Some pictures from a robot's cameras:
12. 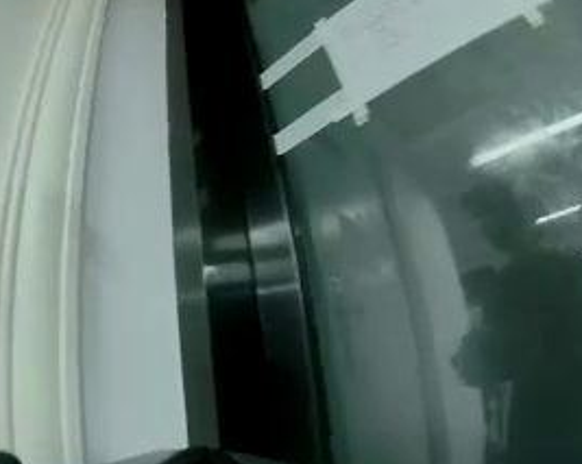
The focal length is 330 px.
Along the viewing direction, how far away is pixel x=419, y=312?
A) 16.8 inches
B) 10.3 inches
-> A) 16.8 inches
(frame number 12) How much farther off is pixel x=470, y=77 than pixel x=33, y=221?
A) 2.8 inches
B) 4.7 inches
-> A) 2.8 inches
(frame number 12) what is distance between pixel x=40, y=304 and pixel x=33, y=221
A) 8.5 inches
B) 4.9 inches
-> B) 4.9 inches
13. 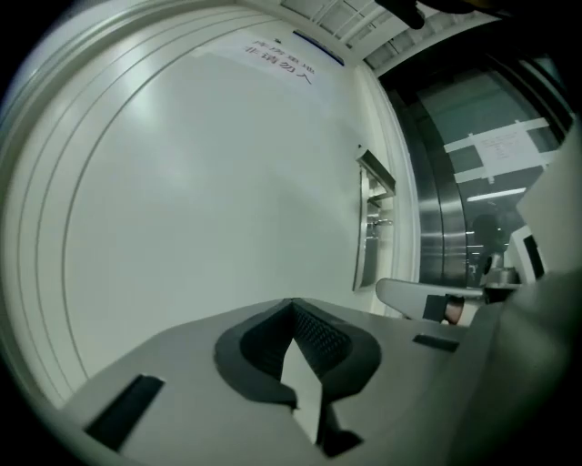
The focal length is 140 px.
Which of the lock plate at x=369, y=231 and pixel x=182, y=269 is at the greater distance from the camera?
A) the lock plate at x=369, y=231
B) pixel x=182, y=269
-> A) the lock plate at x=369, y=231
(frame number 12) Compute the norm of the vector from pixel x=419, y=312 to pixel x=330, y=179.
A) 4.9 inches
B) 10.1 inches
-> B) 10.1 inches
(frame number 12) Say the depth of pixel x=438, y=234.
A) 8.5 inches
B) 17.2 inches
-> B) 17.2 inches
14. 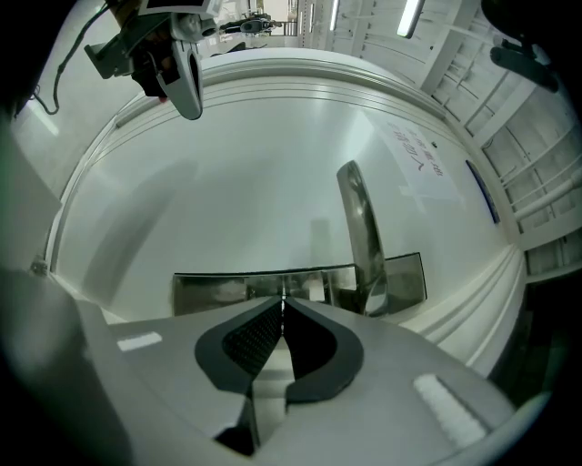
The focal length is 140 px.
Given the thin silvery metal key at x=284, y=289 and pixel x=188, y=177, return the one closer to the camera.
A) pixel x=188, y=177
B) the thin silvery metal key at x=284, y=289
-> B) the thin silvery metal key at x=284, y=289
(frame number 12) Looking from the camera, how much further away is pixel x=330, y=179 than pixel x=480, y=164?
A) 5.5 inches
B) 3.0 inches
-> A) 5.5 inches
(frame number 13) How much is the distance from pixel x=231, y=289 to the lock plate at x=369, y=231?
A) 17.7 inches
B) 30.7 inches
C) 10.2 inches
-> C) 10.2 inches
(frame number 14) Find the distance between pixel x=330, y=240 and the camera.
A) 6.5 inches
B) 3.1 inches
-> A) 6.5 inches
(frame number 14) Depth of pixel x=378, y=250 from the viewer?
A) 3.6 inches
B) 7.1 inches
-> A) 3.6 inches
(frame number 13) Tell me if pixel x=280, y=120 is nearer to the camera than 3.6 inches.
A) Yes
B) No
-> B) No
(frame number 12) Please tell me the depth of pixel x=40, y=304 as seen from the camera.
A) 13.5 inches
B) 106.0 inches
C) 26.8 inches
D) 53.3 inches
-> A) 13.5 inches
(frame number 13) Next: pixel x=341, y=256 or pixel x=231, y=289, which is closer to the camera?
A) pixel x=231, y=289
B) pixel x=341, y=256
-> A) pixel x=231, y=289
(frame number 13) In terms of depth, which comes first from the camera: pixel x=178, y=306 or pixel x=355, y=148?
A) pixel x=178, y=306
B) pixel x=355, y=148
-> A) pixel x=178, y=306
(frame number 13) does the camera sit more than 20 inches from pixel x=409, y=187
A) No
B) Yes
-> A) No
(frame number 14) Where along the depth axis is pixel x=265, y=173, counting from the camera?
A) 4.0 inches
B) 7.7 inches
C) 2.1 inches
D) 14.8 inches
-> B) 7.7 inches
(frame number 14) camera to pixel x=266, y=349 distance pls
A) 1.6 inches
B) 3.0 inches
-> B) 3.0 inches
